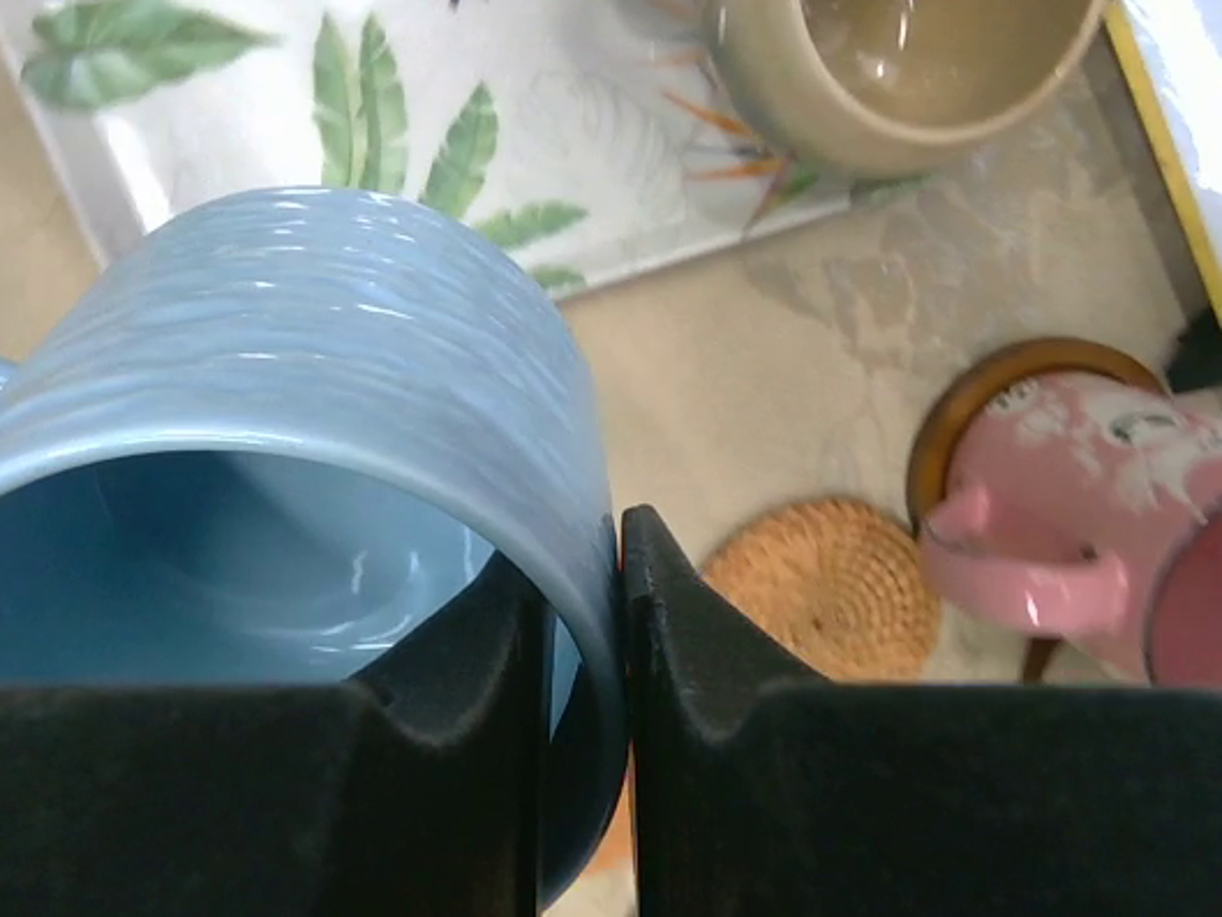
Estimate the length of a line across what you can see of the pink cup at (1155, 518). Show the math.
Actual size ≈ 7.9 cm
Edges: (1108, 662), (1190, 414)
Size in pixels = √((1190 - 1108)² + (662 - 414)²) = 261 px
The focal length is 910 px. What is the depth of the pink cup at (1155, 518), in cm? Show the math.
Depth = focal length × actual size / size in pixels = 910 × 7.9 / 261 = 27.5 cm
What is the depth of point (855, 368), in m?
0.34
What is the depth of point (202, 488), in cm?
16.5
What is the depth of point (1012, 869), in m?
0.03
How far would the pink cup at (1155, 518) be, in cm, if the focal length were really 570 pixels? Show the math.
Depth = focal length × actual size / size in pixels = 570 × 7.9 / 261 = 17.3 cm
